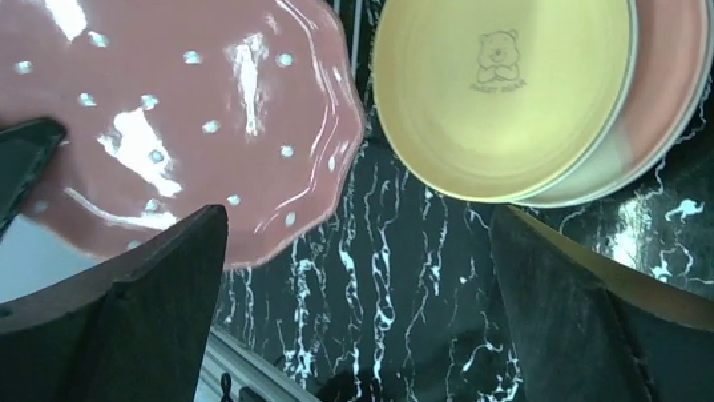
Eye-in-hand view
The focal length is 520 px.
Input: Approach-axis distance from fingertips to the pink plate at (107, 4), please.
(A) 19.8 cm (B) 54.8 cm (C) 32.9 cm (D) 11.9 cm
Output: D
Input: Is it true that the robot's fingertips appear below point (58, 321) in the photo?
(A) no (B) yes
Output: A
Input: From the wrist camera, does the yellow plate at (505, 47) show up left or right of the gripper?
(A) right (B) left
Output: A
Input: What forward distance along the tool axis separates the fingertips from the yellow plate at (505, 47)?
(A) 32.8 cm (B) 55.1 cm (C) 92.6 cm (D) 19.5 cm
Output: D
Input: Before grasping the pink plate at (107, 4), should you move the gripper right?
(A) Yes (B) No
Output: B
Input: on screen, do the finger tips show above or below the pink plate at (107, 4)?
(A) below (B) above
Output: A
